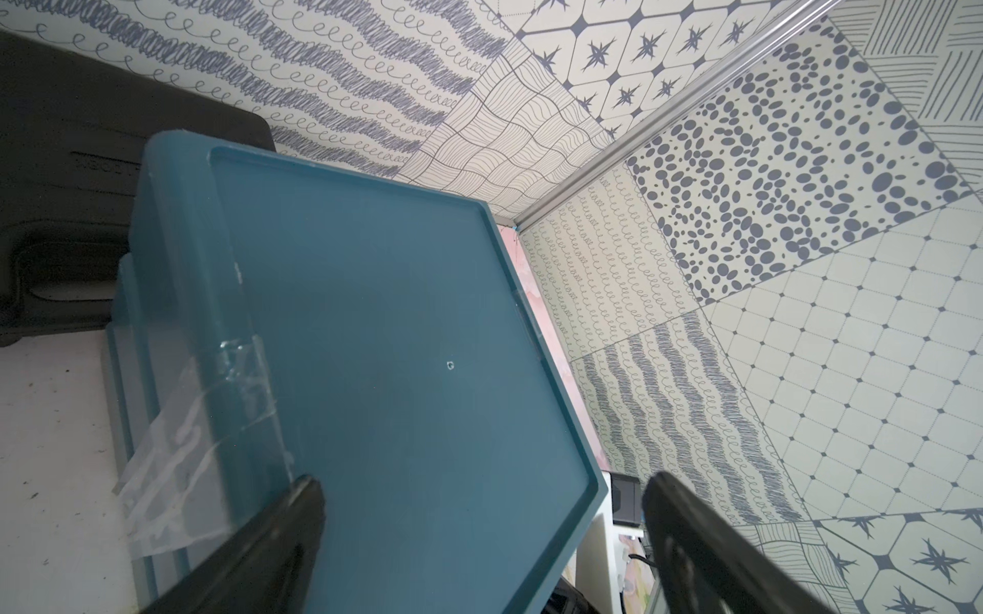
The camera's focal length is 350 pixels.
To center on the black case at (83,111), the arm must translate left.
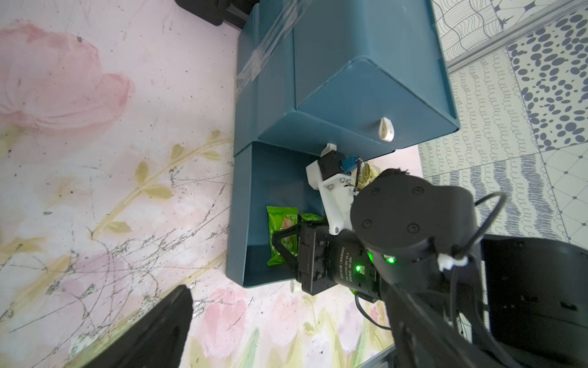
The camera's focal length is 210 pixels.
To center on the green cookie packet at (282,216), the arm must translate left.
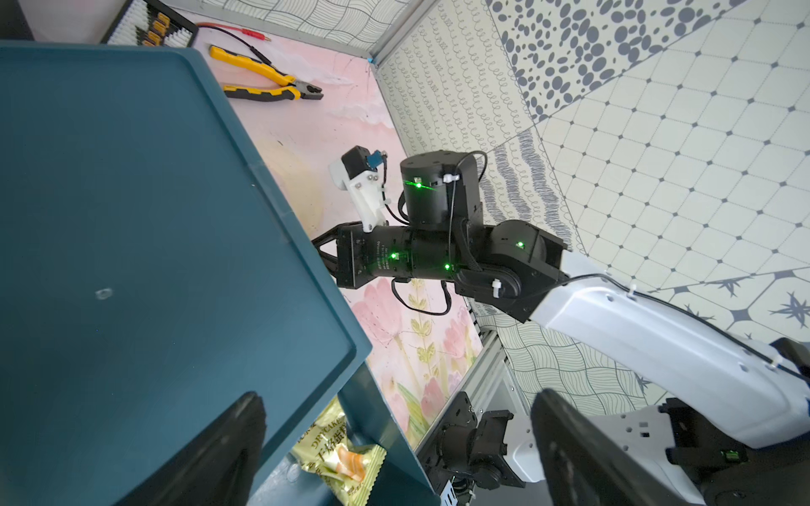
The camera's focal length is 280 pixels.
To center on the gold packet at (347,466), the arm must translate left.
